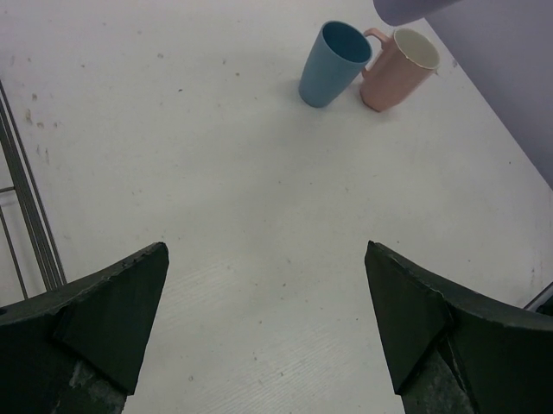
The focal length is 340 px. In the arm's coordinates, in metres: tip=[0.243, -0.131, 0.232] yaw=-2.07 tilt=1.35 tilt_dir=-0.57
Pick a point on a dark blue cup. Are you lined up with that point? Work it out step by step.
Dark blue cup: pixel (321, 72)
Where the gripper would land if lowered vertically: (196, 334)
Gap right in the picture ≈ 0.117 m
Gap up in the picture ≈ 0.333 m
Picture right, in the arm's axes = (cos(yaw), sin(yaw)) = (cos(-2.07), sin(-2.07)) = (-0.479, -0.878)
Picture up, in the arm's axes = (-sin(yaw), cos(yaw)) = (0.878, -0.479)
Move = gap right × picture right + gap up × picture up = 0.117 × (-0.479, -0.878) + 0.333 × (0.878, -0.479) = (0.236, -0.262) m
Target = tip + move = (0.243, -0.131) + (0.236, -0.262) = (0.479, -0.393) m
Length of the move = √(0.236² + (-0.262)²) = 0.353 m
Lined up (within 0.02 m)? 0.353 ≥ 0.02, so no
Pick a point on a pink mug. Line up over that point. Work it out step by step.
Pink mug: pixel (408, 59)
Where the gripper would land if lowered vertically: (196, 334)
Gap right in the picture ≈ 0.234 m
Gap up in the picture ≈ 0.362 m
Picture right, in the arm's axes = (cos(yaw), sin(yaw)) = (cos(-2.07), sin(-2.07)) = (-0.479, -0.878)
Picture up, in the arm's axes = (-sin(yaw), cos(yaw)) = (0.878, -0.479)
Move = gap right × picture right + gap up × picture up = 0.234 × (-0.479, -0.878) + 0.362 × (0.878, -0.479) = (0.206, -0.379) m
Target = tip + move = (0.243, -0.131) + (0.206, -0.379) = (0.449, -0.510) m
Length of the move = √(0.206² + (-0.379)²) = 0.431 m
Lined up already (within 0.02 m)? 0.431 ≥ 0.02, so no
